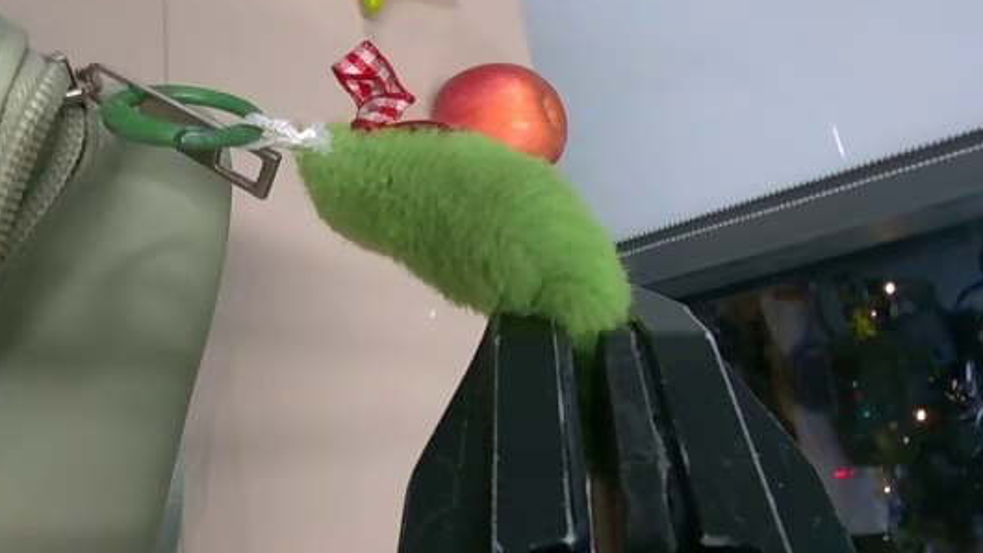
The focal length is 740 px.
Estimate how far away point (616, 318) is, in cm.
8.0
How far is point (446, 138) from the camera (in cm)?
9.8
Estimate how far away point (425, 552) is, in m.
0.060
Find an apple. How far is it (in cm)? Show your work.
Location: (501, 101)
Opposite edges: (445, 81), (566, 125)
Size in the image = sqrt((566 - 445)^2 + (125 - 81)^2) = 129 px
Real size: about 8.5 cm
Depth = focal length * real size / size in the image = 740 * 8.5 / 129 = 48.8 cm
